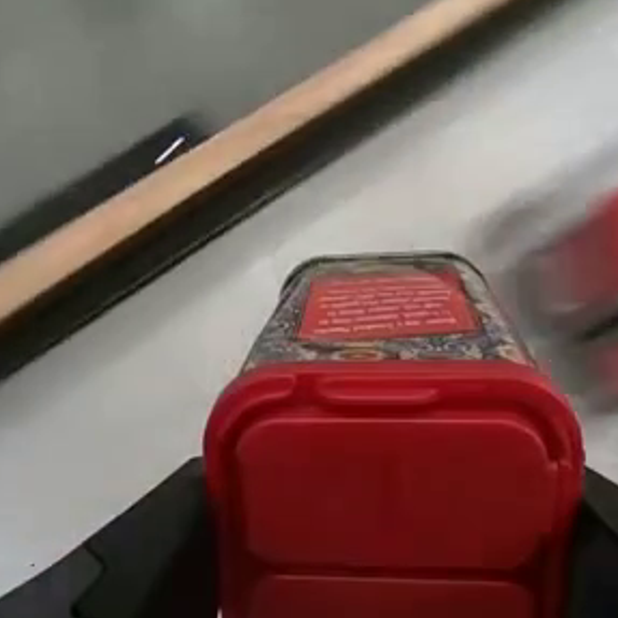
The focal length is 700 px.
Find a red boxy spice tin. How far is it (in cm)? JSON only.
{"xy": [390, 498], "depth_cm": 8.6}
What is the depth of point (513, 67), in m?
0.400
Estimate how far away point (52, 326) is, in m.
0.316
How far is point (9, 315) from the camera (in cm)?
30.7
